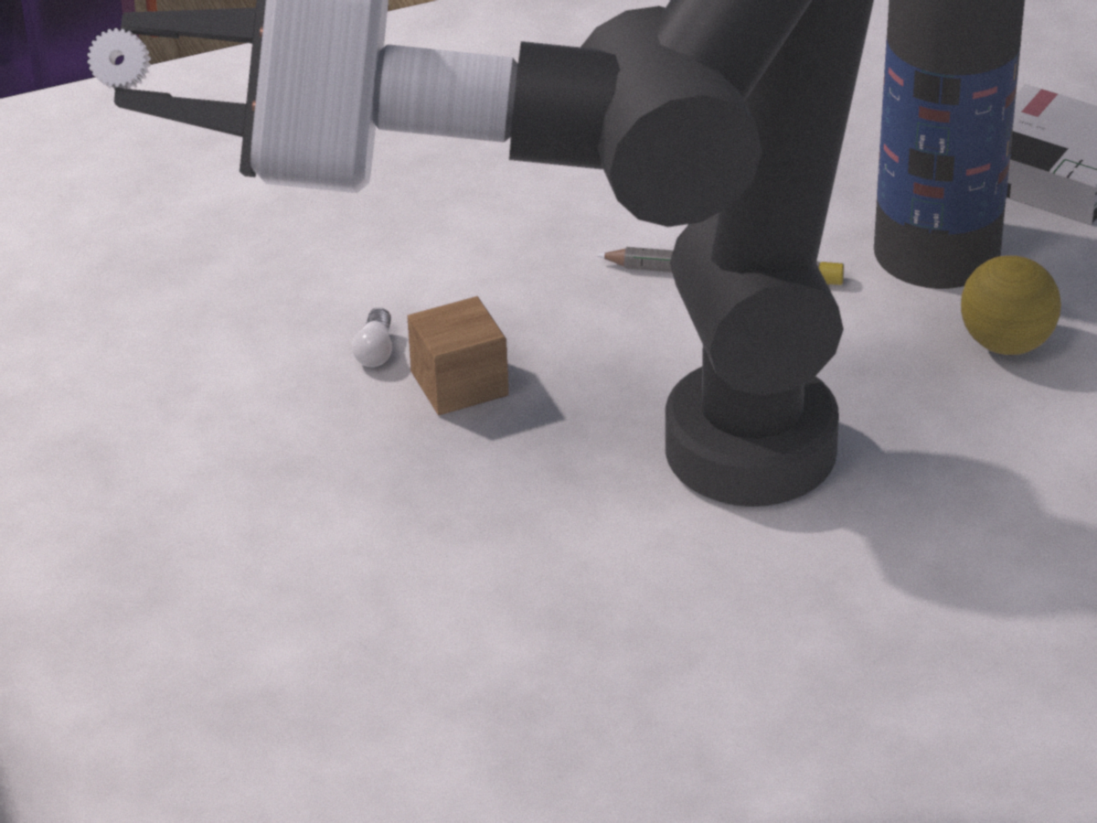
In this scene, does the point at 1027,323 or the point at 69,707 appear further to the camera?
the point at 1027,323

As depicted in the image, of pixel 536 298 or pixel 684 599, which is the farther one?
pixel 536 298

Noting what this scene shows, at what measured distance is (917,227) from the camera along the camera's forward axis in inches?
68.00

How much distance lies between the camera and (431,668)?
1.517 metres

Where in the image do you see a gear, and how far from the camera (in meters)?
(113,48), 1.377 meters

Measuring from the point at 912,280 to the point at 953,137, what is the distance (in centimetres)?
10.6

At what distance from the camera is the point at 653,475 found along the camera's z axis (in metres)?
1.628

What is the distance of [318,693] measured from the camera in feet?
4.936

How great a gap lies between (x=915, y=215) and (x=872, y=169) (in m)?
0.129

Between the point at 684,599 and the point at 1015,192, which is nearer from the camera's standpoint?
the point at 684,599

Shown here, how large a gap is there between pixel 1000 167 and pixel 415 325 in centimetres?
35.1

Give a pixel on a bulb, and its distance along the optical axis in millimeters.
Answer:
(374, 339), 1691 millimeters

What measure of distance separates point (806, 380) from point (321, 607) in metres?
0.281

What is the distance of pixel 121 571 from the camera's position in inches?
62.10

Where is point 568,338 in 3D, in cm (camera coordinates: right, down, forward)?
(1.1, -4.2, 172.2)

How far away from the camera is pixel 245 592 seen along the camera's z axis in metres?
1.563

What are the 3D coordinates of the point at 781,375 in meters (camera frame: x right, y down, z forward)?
(0.122, -0.019, 1.556)

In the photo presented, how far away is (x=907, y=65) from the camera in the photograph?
166.6 centimetres

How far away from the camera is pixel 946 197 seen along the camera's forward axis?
5.604ft
